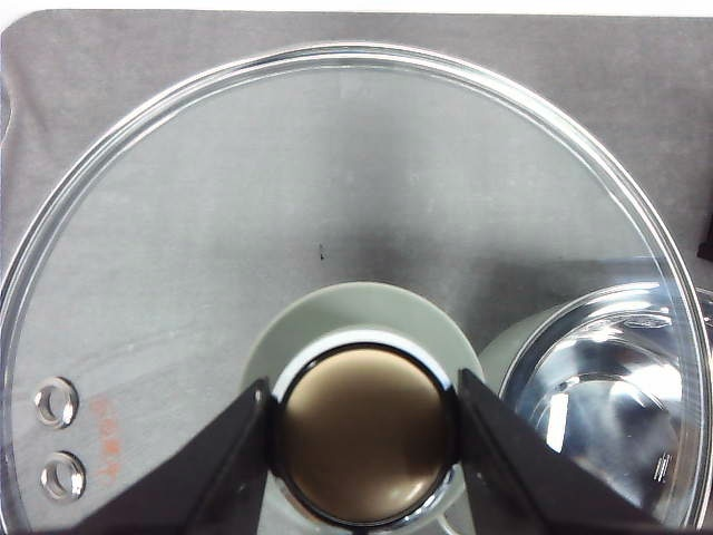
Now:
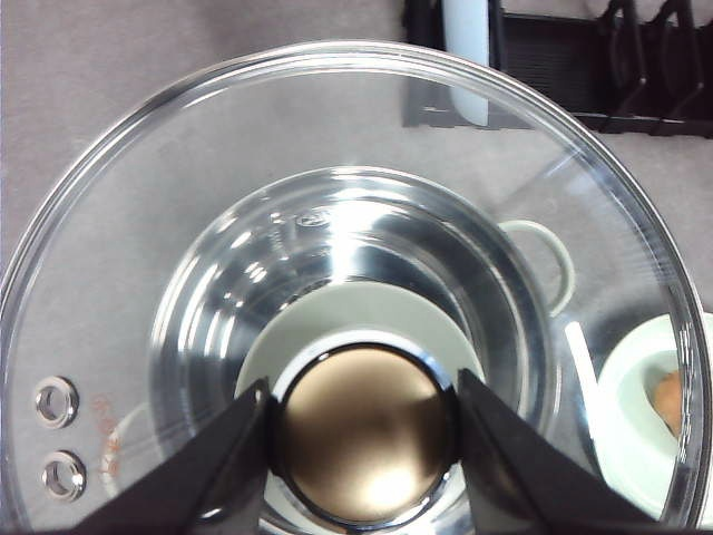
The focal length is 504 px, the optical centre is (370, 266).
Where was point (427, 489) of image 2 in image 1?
moved
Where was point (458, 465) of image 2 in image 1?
moved
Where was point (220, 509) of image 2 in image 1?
on the gripper
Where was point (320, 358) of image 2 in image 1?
moved
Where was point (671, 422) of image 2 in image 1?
out of view
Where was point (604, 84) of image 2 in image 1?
out of view
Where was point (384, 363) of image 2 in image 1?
moved
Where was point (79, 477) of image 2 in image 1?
moved
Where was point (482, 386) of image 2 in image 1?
on the gripper
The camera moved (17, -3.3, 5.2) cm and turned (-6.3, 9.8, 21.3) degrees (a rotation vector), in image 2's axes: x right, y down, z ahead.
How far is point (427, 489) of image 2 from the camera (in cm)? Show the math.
Match in image 1: it moved, so can't triangulate
Depth by eye: about 11.2 cm
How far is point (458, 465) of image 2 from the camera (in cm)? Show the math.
Match in image 1: it moved, so can't triangulate
Depth by eye: about 12.0 cm
